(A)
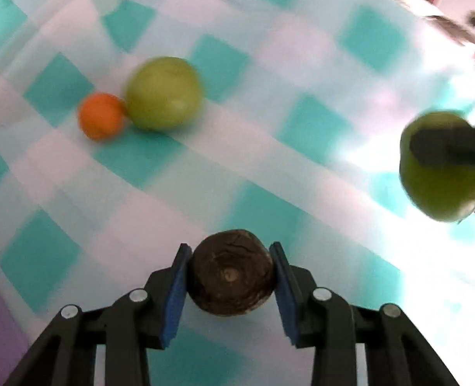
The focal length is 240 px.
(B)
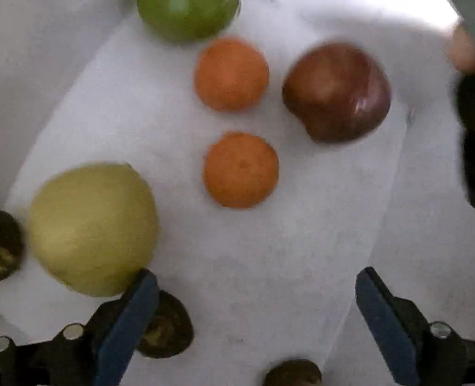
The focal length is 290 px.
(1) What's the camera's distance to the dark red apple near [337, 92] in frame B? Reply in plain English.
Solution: I'd estimate 16.8 centimetres.
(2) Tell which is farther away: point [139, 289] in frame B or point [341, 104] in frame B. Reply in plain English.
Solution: Point [341, 104] in frame B is further away.
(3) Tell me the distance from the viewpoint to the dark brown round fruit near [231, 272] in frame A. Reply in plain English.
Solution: That's 9.9 centimetres.
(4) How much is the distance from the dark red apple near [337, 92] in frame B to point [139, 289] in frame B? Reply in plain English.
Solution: Roughly 15.7 centimetres in a straight line.
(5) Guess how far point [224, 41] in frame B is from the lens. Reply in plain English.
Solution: The depth is 17.4 centimetres.
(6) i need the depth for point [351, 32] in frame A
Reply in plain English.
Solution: Looks like 15.8 centimetres.
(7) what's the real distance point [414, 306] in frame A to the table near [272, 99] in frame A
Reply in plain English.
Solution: 21.6 centimetres or so.
